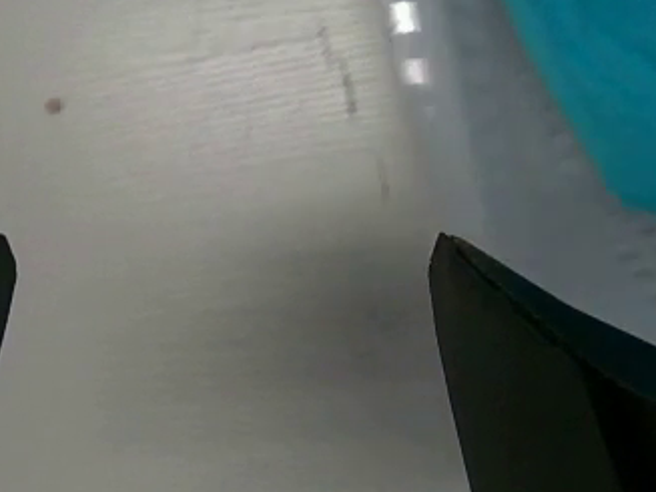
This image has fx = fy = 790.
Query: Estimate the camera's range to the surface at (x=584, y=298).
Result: It's roughly 282 mm from the lens.
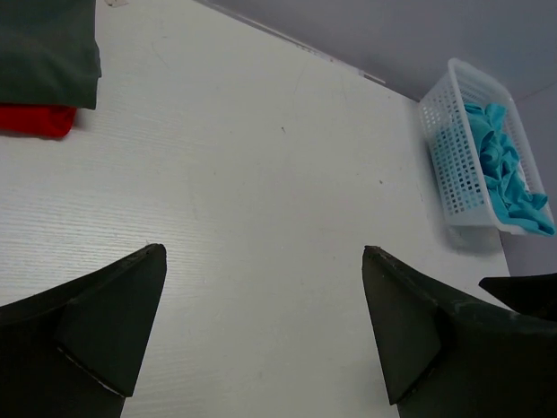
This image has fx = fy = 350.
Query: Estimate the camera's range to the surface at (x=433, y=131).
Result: It's roughly 713 mm from the lens.
